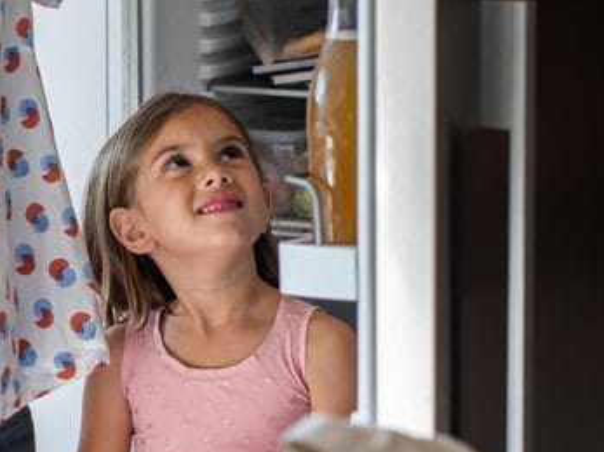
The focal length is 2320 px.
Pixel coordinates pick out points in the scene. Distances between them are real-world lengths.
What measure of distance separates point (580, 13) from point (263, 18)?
40.6 inches

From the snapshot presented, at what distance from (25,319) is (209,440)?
0.23 meters

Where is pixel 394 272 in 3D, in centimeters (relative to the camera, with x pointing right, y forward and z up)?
(7, 176, -3)

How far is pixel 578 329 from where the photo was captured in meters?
1.94

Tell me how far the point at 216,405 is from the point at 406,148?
0.69 meters

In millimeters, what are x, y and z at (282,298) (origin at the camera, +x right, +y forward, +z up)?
(-20, 2434, -76)

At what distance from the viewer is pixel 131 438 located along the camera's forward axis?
247cm

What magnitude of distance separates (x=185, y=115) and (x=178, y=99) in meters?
0.03

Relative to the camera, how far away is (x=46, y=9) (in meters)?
2.90

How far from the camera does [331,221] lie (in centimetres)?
189

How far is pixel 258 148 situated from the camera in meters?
2.77

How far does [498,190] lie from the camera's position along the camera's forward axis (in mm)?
1805

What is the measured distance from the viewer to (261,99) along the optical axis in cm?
295

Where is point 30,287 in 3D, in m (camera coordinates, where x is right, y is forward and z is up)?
(-0.27, 2.30, -0.06)

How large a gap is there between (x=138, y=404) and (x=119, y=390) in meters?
0.04

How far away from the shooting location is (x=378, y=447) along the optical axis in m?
1.12

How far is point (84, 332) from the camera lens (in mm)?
2313

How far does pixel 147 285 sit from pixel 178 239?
0.38 ft
